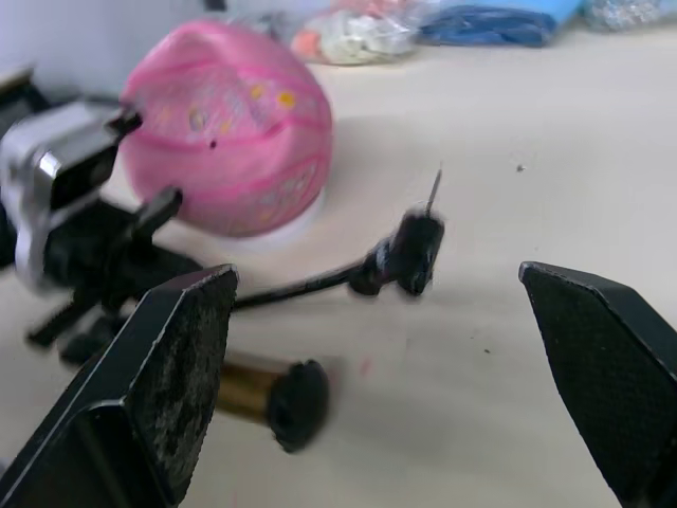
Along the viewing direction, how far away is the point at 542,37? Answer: The point at 542,37 is at a depth of 486 millimetres.
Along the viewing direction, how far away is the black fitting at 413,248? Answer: The black fitting at 413,248 is at a depth of 144 millimetres.
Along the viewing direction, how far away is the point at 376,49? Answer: The point at 376,49 is at a depth of 564 millimetres.
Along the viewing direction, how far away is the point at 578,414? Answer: The point at 578,414 is at a depth of 80 millimetres.
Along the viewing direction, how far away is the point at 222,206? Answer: The point at 222,206 is at a depth of 295 millimetres.
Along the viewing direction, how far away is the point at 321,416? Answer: The point at 321,416 is at a depth of 221 millimetres.
